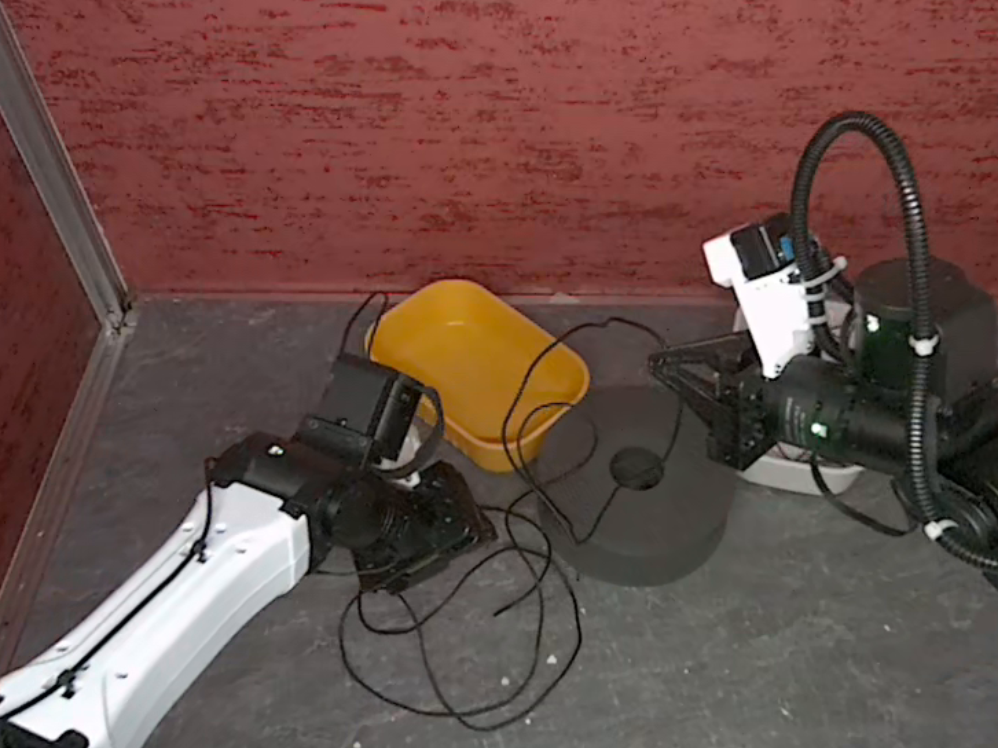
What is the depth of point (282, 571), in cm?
57.3
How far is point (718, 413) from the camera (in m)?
0.65
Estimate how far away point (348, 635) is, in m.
0.96
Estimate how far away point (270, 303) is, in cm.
123.8
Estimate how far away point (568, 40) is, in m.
0.98
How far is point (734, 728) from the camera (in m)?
0.90
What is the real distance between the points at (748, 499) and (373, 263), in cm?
54.3
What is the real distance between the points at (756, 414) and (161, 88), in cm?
76.1
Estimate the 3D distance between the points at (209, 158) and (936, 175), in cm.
81.9
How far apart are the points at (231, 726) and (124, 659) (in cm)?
46.9
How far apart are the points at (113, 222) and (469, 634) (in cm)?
65.9
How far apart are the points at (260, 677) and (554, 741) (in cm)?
28.3
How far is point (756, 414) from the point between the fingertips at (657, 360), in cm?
10.3
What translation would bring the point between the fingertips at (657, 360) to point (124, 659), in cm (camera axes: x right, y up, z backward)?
-28.0, -15.0, 21.5
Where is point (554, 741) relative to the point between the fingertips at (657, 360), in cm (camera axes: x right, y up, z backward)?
-7.0, -33.5, -20.4
